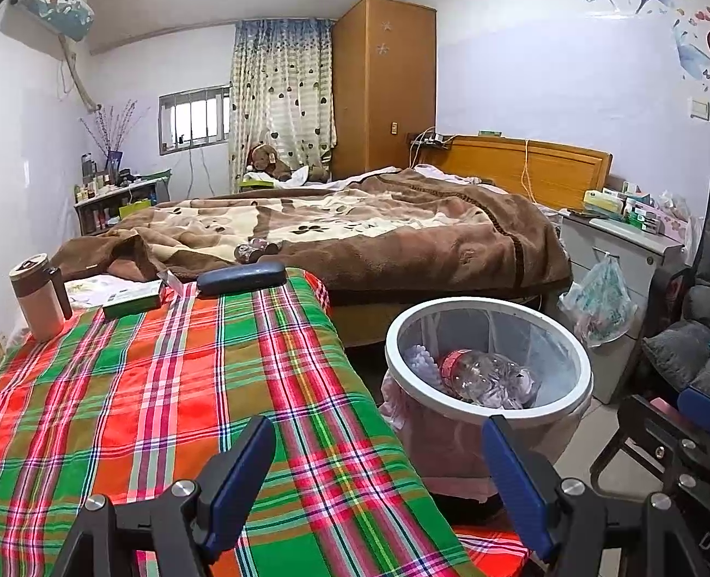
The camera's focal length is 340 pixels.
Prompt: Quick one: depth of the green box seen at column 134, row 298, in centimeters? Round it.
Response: 45cm

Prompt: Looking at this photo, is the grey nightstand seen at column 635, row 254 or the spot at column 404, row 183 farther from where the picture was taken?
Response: the spot at column 404, row 183

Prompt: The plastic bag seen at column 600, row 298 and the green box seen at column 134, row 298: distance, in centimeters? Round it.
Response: 112cm

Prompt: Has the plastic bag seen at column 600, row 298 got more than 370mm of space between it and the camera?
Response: yes

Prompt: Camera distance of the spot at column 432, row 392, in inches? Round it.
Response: 11in

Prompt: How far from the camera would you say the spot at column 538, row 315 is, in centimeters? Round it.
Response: 40cm

